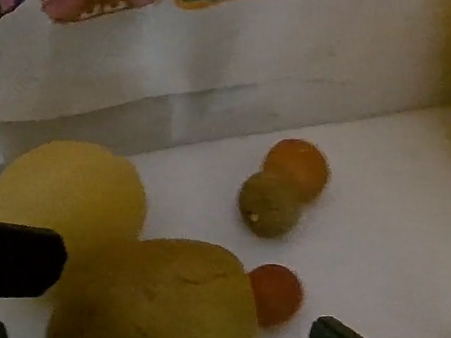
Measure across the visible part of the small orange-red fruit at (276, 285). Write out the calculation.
Physical size ≈ 2.3 cm
Endpoints: (272, 264), (284, 323)
Size in pixels = √((284 − 272)² + (323 − 264)²) = 60 px
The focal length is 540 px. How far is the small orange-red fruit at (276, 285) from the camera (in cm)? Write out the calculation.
Depth = focal length × physical size ÷ size in pixels = 540 × 2.3 ÷ 60 = 20.7 cm
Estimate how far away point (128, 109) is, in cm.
25.0
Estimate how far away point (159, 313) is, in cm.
14.8
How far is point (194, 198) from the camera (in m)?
0.252
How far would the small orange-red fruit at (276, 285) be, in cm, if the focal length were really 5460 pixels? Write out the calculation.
Depth = focal length × physical size ÷ size in pixels = 5460 × 2.3 ÷ 60 = 209.3 cm
